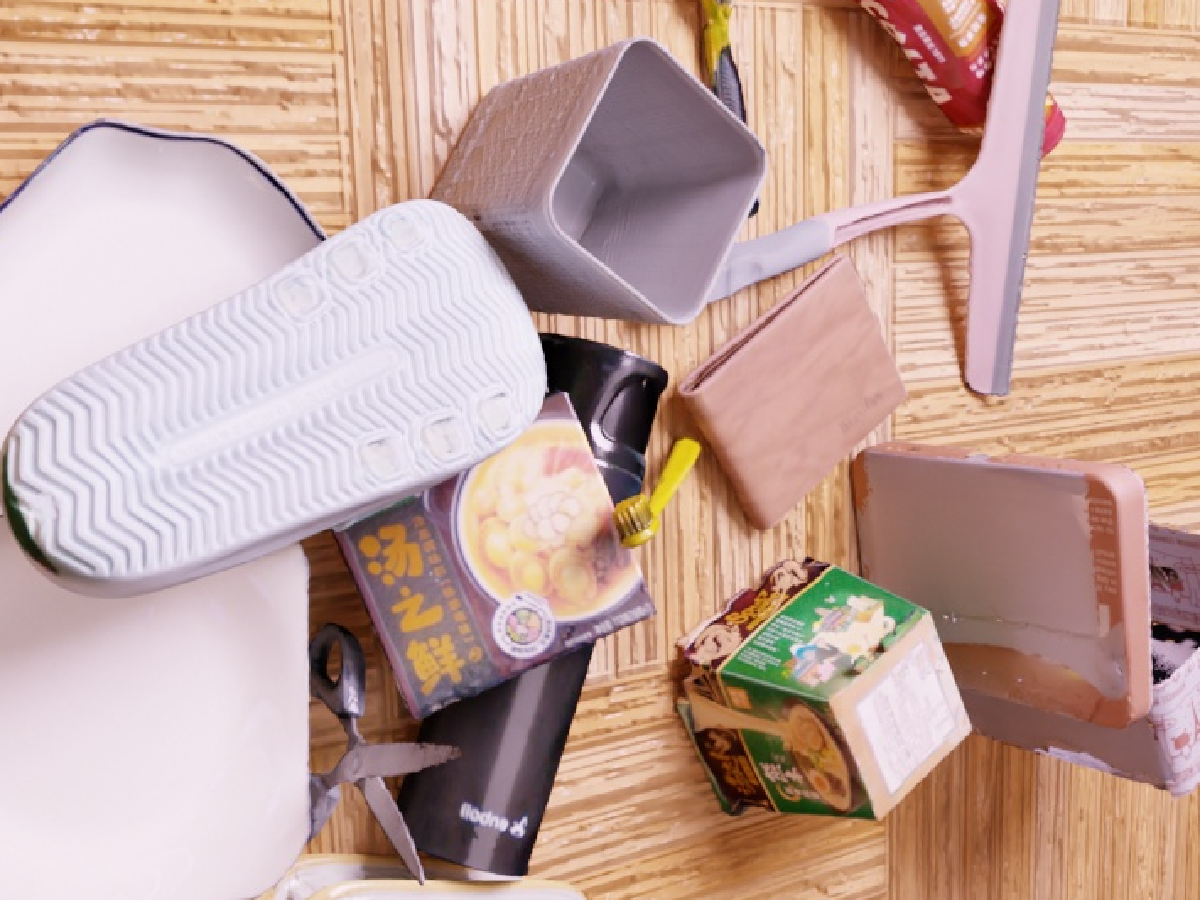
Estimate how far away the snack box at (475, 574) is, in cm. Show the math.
Opposite edges: (366, 608), (613, 497)
Physical span parallel to the image plane ~ 11.5 cm
Span in the image = sqrt((613 - 366)**2 + (608 - 497)**2) = 271 px
Focal length ~ 1550 px
Distance from the camera = focal length * physical span / span in the image = 1550 * 11.5 / 271 = 65.8 cm
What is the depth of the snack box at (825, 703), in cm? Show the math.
Opposite edges: (678, 709), (966, 709)
Physical span parallel to the image plane ~ 15.0 cm
Span in the image = 966 - 678 = 288 px
Distance from the camera = focal length * physical span / span in the image = 1550 * 15.0 / 288 = 80.7 cm
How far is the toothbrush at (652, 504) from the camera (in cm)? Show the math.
Opposite edges: (684, 437), (622, 546)
Physical span parallel to the image plane ~ 5.7 cm
Span in the image = sqrt((684 - 622)**2 + (546 - 437)**2) = 125 px
Distance from the camera = focal length * physical span / span in the image = 1550 * 5.7 / 125 = 70.7 cm
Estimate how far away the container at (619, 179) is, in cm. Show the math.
Opposite edges: (483, 98), (706, 304)
Physical span parallel to the image plane ~ 13.1 cm
Span in the image = sqrt((706 - 483)**2 + (304 - 98)**2) = 304 px
Distance from the camera = focal length * physical span / span in the image = 1550 * 13.1 / 304 = 66.8 cm
